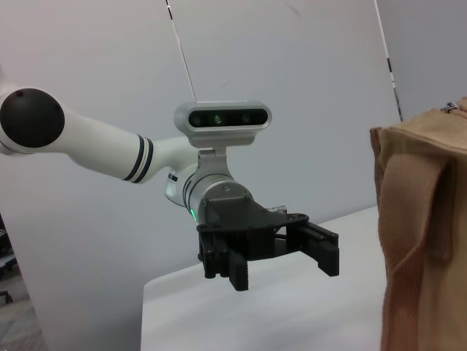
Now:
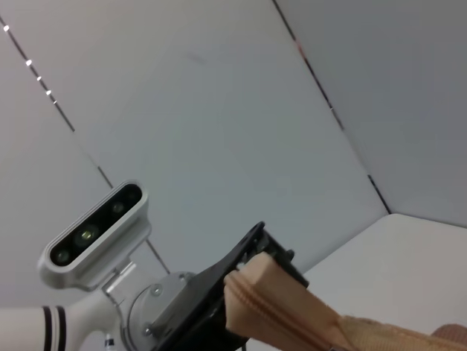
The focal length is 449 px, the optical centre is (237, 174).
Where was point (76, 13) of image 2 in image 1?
out of view
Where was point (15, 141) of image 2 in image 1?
[131, 30]
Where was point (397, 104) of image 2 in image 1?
[458, 82]
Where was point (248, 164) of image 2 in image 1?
[310, 111]
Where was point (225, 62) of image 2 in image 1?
[317, 19]
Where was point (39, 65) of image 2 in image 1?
out of view
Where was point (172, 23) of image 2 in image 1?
out of view
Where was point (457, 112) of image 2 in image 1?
out of view
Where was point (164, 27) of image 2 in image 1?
out of view
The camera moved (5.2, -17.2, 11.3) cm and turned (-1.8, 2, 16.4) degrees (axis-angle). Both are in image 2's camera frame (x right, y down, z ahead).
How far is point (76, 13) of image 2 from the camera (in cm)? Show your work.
In image 1: out of view, so can't triangulate
Estimated depth ≈ 71.8 cm
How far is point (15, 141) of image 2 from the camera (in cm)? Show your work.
In image 1: (131, 30)
Lens distortion: small
Corrected for the turn = (131, 30) rotated by (1.8, -2, -16.4) degrees = (74, 52)
Shift in y = 52 - 141 = -89 px
Pixels from centre = 52 - 174 = -122 px
Depth = (focal length * move down - pixels from centre * move ahead) / shift = (449 * (-17.2) - (-122) * 11.3) / (-89) = (-7722.8 - (-1378.6)) / (-89) = -6344.2 / (-89) = 71.3 cm
